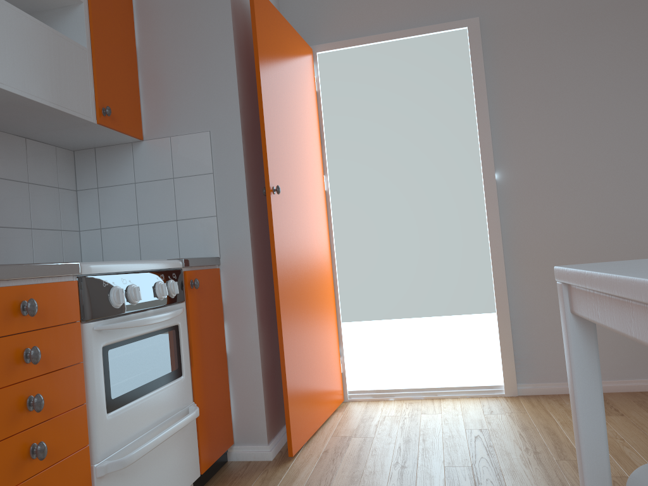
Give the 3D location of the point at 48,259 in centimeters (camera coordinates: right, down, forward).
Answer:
(-108, 9, 234)

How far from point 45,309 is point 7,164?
3.64 feet

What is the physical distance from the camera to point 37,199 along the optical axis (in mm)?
2316

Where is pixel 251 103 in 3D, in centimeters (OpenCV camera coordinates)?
(-26, -62, 260)

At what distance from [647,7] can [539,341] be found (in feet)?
5.99

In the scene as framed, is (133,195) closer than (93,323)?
No

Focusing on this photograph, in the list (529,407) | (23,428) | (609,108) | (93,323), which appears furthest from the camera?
(609,108)

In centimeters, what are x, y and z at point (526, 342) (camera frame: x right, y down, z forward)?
(117, 56, 300)

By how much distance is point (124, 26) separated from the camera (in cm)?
243

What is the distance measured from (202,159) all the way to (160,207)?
0.95 ft

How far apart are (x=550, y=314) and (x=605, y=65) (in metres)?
1.34

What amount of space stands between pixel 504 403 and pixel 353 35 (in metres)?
2.18

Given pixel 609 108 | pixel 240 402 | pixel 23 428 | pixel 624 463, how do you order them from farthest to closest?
pixel 609 108 > pixel 240 402 > pixel 624 463 > pixel 23 428

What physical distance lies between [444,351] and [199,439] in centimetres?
896

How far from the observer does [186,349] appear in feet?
6.61

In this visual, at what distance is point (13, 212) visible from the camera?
217 centimetres

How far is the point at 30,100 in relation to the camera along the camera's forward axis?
1.82m

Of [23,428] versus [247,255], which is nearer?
[23,428]

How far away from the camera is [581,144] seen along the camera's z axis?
9.72ft

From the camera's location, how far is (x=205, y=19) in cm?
246

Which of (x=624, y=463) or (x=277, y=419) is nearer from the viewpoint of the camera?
(x=624, y=463)

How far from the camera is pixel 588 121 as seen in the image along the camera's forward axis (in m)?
2.96

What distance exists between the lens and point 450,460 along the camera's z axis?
216 centimetres
